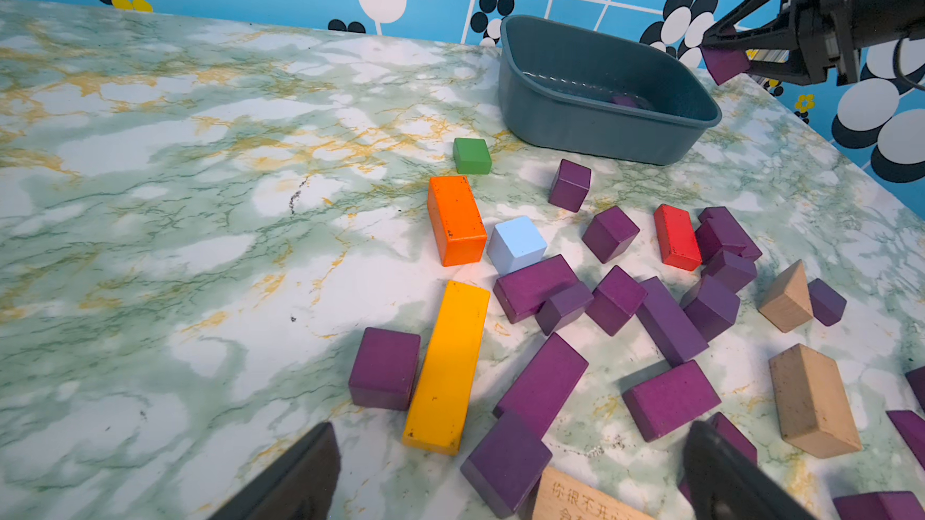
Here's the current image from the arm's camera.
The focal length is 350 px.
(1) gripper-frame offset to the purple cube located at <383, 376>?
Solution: Left 60 mm, down 49 mm, forward 66 mm
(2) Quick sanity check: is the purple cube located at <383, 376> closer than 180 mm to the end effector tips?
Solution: Yep
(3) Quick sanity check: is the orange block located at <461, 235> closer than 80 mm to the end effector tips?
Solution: Nope
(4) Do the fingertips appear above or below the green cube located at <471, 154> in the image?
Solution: Below
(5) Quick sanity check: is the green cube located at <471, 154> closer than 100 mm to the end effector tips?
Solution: Nope
